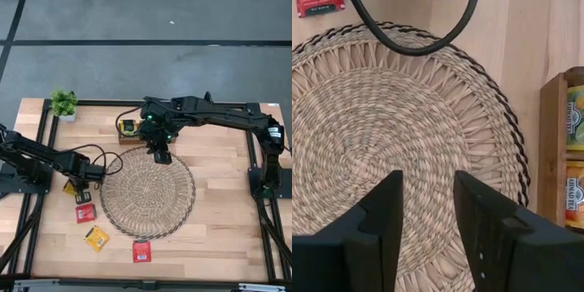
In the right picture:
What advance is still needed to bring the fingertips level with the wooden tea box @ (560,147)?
~5.5 inches
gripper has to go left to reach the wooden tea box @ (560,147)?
no
